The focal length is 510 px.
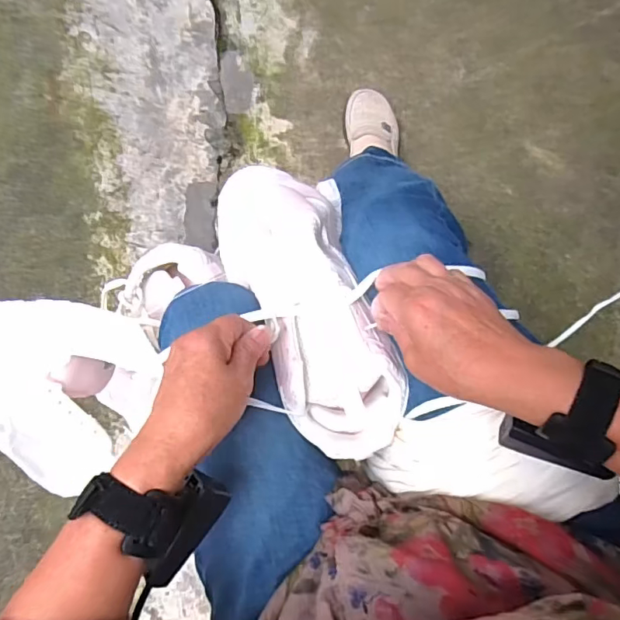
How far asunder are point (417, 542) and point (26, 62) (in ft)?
3.421

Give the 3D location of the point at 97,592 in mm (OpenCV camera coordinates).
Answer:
(-109, 145, 260)

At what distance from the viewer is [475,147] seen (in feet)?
2.861

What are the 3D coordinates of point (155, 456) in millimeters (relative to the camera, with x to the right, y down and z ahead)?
(-89, 84, 292)

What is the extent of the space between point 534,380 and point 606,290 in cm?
66.6

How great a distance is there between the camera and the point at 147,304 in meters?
0.599

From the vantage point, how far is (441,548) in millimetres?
314

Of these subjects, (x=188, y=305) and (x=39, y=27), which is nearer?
(x=188, y=305)

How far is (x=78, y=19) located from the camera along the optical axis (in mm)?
937

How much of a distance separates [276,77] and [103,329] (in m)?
0.594

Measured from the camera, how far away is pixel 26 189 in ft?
3.025

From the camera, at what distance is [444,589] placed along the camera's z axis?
298mm

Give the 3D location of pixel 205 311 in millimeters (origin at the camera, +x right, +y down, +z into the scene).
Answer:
(-88, 2, 429)

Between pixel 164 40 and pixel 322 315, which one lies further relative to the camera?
pixel 164 40

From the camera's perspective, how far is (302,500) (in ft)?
1.360

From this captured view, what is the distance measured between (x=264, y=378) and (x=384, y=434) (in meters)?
0.112

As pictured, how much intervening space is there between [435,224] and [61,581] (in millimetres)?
365

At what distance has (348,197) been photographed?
0.530m

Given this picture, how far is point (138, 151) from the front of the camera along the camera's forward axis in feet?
2.968

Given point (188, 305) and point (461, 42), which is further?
point (461, 42)

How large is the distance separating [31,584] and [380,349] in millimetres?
273
